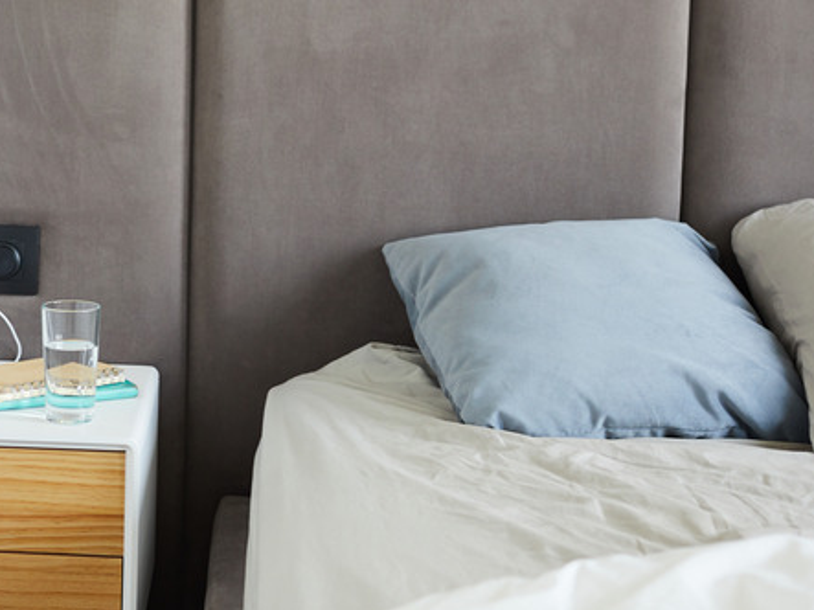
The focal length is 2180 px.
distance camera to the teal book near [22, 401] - 245 cm
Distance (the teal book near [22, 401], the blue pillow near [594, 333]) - 64 cm
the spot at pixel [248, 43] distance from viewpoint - 263 cm
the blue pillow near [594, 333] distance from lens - 243 cm
